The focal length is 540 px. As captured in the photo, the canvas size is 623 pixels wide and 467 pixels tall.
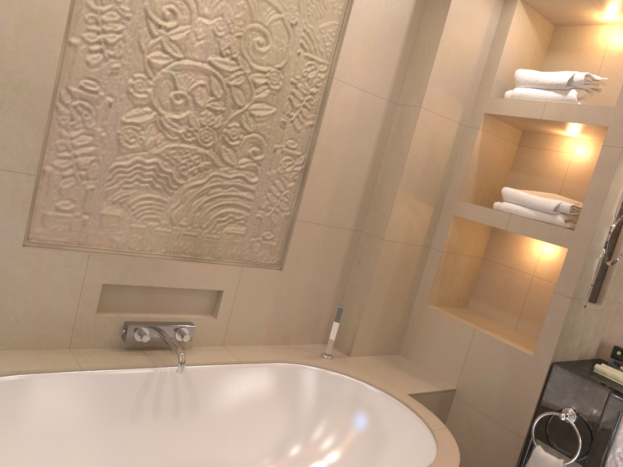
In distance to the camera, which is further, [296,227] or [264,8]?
[296,227]

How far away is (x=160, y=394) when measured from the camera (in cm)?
200

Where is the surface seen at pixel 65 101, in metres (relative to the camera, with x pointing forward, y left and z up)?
(1.74, 0.79, 0.42)

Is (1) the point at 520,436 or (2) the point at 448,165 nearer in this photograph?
(1) the point at 520,436

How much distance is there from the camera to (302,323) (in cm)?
260

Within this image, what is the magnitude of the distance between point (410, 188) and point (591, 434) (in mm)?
1274

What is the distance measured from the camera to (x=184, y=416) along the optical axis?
6.71 feet

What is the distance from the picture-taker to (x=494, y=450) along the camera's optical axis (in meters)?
2.41

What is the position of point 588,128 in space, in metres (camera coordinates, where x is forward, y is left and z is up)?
(2.36, -1.21, 0.46)

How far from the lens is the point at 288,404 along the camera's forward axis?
236 centimetres

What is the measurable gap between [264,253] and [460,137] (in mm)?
1163

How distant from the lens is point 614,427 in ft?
6.64

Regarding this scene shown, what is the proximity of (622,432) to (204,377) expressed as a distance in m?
1.60

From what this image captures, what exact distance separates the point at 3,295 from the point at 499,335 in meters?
2.07

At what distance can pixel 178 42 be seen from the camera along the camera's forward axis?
1.91m

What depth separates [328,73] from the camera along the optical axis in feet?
7.67

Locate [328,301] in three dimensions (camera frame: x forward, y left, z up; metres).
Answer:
(2.67, -0.08, -0.34)

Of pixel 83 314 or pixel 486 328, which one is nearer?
pixel 83 314

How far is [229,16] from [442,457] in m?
1.76

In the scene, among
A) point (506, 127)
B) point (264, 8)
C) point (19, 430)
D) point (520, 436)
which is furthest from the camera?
point (506, 127)

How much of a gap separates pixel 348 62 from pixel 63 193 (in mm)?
1291

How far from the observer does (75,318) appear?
75.6 inches

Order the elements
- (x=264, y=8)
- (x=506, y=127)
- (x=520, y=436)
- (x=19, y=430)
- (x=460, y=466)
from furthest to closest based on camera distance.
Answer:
(x=506, y=127), (x=460, y=466), (x=520, y=436), (x=264, y=8), (x=19, y=430)
